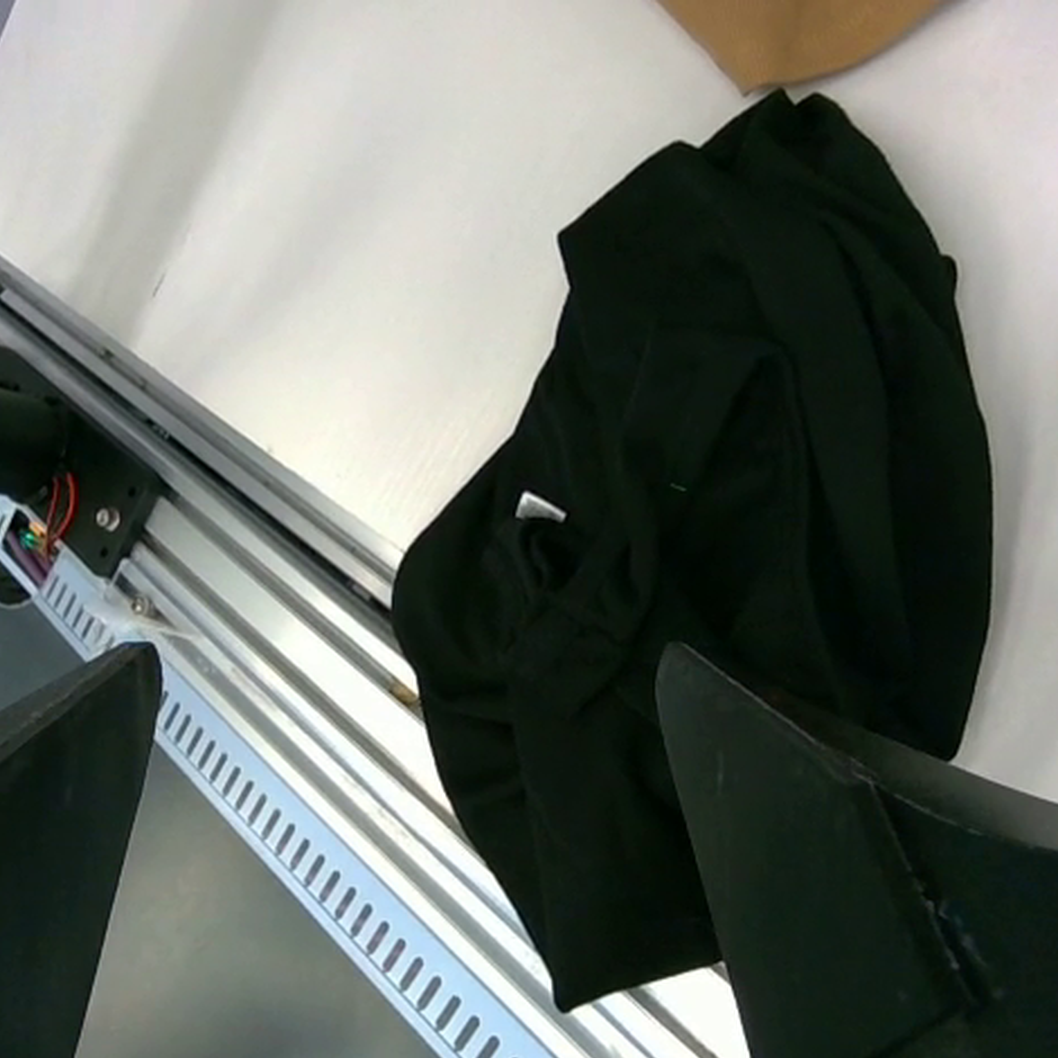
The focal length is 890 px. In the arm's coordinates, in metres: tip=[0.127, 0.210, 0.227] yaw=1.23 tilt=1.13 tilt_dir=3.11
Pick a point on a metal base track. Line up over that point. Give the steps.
Metal base track: at (255, 595)
Spot straight below the gripper: (727, 678)
Offset right in the image ≈ -0.233 m
Offset up in the image ≈ 0.047 m
Image right, in the arm's axes = (cos(yaw), sin(yaw)) = (cos(1.23), sin(1.23)) = (0.334, 0.942)
Image up, in the arm's axes = (-sin(yaw), cos(yaw)) = (-0.942, 0.334)
Move = offset right × image right + offset up × image up = -0.233 × (0.334, 0.942) + 0.047 × (-0.942, 0.334) = (-0.122, -0.204) m
New position = tip + move = (0.127, 0.210) + (-0.122, -0.204) = (0.005, 0.006) m
Distance to move = √((-0.122)² + (-0.204)²) = 0.238 m
Lined up before moving (within 0.02 m)? 0.238 ≥ 0.02, so no
